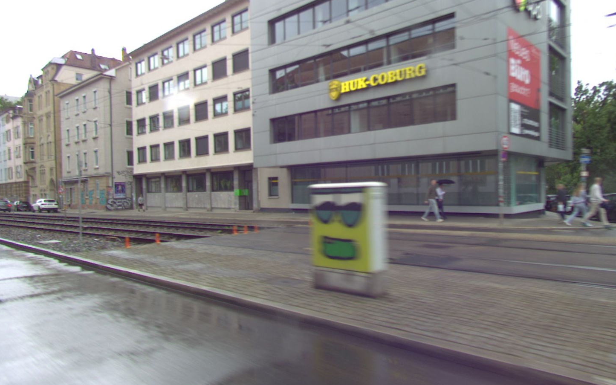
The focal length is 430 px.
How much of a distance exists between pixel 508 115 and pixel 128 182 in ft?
146

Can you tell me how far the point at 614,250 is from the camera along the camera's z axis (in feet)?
27.4

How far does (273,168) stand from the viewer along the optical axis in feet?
103

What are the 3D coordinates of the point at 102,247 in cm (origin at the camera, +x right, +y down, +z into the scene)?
(-495, 130, 1072)

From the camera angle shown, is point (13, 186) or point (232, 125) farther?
point (13, 186)

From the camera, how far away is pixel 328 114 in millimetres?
26601

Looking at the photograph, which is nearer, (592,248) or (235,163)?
(592,248)

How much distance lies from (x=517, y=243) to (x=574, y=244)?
4.56 ft

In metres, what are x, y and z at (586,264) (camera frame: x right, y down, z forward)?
(4.43, 1.12, 6.46)

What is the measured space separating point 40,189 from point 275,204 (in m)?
51.4

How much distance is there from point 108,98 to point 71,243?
41.7 meters

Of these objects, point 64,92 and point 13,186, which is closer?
point 64,92

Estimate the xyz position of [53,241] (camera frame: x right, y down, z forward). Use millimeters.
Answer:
(-7444, 1384, 13086)

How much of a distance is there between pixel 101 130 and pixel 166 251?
1787 inches

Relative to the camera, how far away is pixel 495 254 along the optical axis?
304 inches

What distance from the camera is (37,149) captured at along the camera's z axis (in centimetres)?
6735

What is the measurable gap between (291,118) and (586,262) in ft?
75.4

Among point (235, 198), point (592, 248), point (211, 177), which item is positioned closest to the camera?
point (592, 248)

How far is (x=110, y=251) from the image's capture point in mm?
9999

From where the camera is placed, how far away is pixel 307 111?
25824 mm

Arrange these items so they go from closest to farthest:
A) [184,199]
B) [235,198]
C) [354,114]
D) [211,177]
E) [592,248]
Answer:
[592,248] < [354,114] < [235,198] < [211,177] < [184,199]

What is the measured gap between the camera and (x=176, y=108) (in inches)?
1631

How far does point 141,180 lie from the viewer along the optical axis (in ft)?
160
